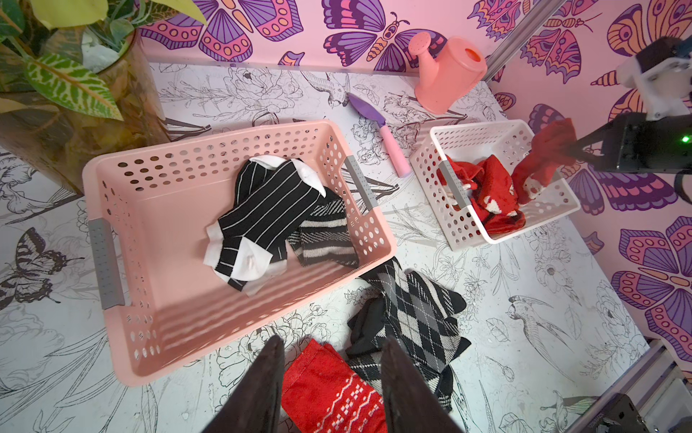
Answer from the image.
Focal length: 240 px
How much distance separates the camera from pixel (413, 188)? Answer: 474 millimeters
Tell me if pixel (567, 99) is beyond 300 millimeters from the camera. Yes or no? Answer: yes
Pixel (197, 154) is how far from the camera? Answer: 300 millimeters
